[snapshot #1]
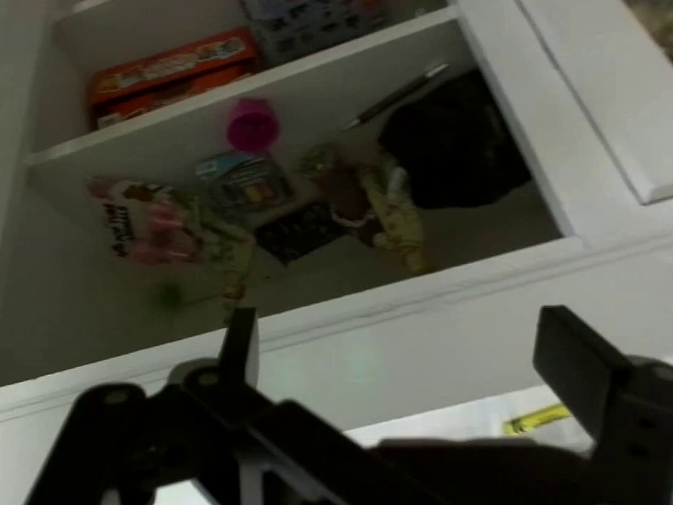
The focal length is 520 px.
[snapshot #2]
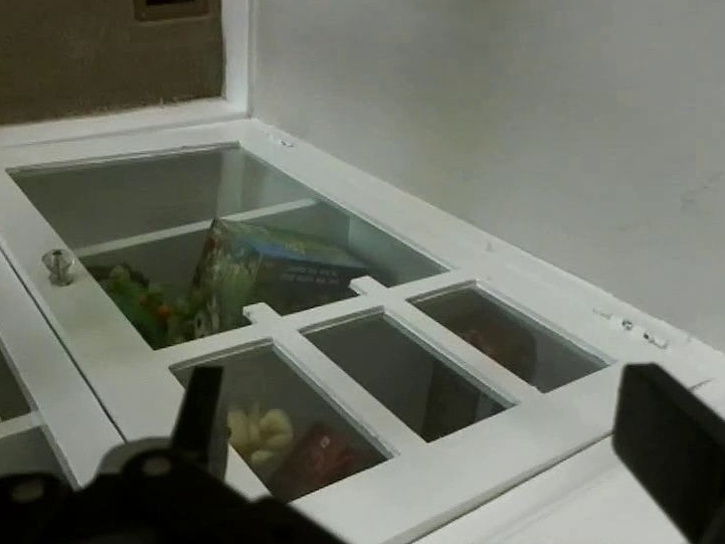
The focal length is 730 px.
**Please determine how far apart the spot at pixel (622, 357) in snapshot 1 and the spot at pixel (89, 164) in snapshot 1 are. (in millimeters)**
592

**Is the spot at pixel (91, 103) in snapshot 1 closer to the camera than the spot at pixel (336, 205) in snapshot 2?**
yes

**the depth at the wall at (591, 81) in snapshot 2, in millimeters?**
797

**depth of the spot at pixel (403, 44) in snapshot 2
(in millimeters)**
1008

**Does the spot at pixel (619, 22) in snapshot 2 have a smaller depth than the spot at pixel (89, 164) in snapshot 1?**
no

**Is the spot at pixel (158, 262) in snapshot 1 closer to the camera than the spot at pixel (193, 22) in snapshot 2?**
yes

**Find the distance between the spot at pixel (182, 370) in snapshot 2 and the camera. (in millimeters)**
635

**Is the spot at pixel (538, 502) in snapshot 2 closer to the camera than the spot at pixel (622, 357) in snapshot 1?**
no

